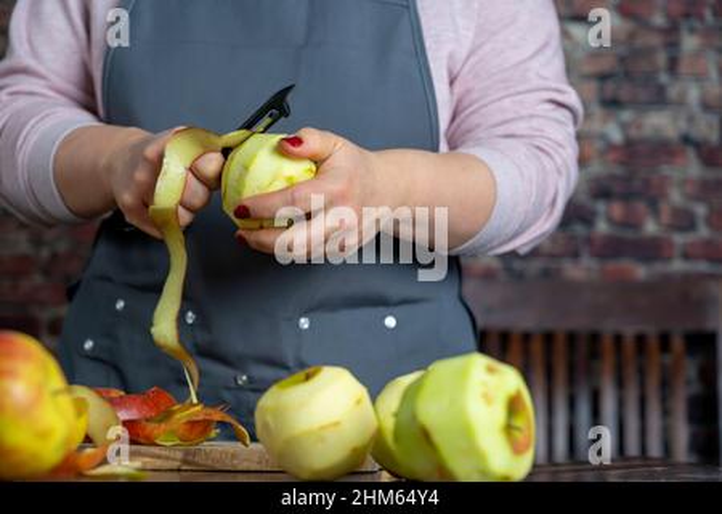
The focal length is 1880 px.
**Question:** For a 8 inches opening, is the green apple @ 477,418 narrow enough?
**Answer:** Yes

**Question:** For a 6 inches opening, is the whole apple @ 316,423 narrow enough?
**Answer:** Yes

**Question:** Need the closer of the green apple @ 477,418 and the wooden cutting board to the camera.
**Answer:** The green apple

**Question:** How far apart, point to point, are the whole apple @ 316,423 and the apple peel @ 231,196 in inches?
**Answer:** 8.1 inches

